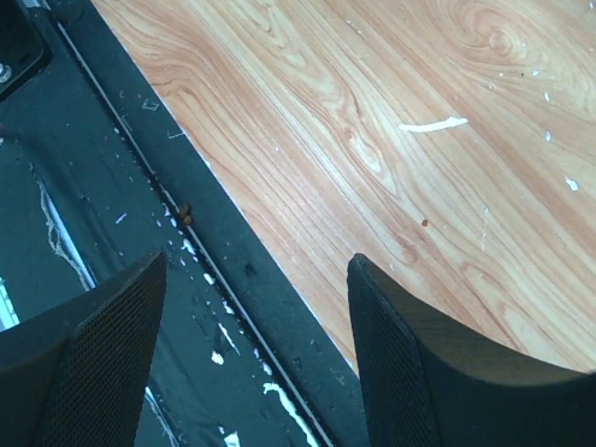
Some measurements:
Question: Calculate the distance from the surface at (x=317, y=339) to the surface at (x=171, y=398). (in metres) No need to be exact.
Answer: 0.09 metres.

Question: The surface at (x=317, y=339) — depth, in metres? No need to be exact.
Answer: 0.27 metres.

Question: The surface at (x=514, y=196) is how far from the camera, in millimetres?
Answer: 253 millimetres.

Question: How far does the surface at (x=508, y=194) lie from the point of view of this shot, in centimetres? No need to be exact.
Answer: 25 centimetres.

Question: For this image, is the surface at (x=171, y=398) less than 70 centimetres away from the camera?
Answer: Yes.

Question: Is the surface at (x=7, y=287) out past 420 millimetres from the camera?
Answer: No.

